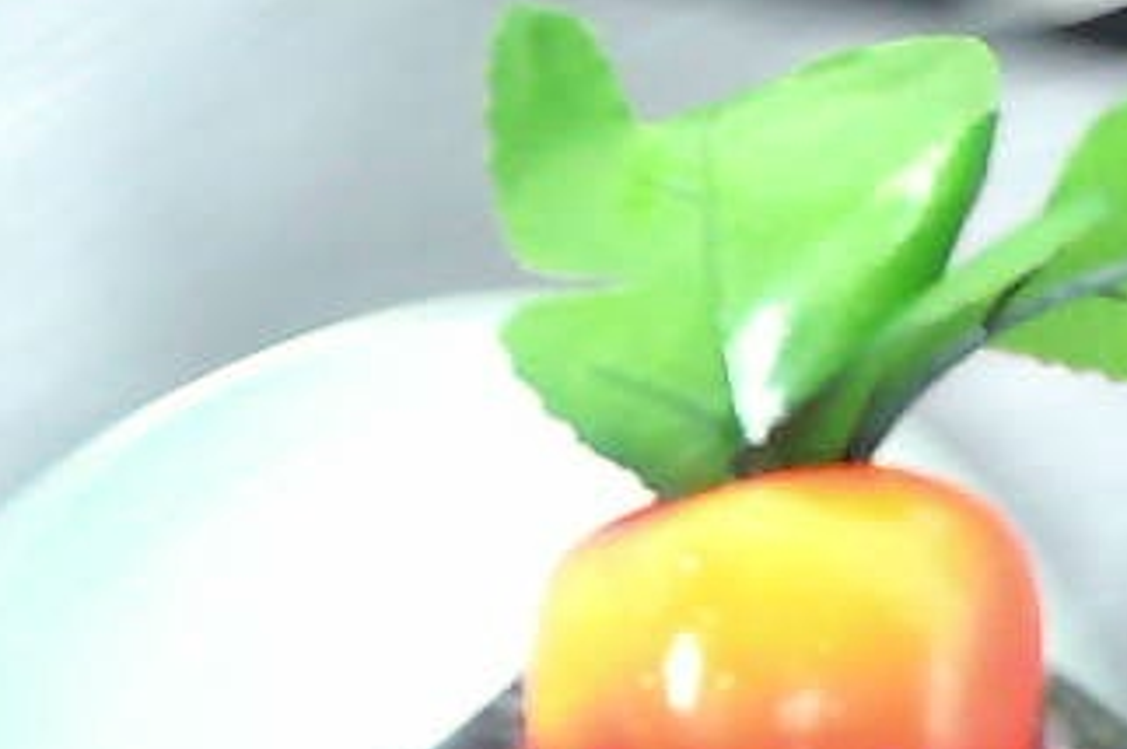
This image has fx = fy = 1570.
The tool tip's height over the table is 11.2 cm.
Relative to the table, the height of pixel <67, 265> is 0.0 cm.
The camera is 24.1 cm above the table.
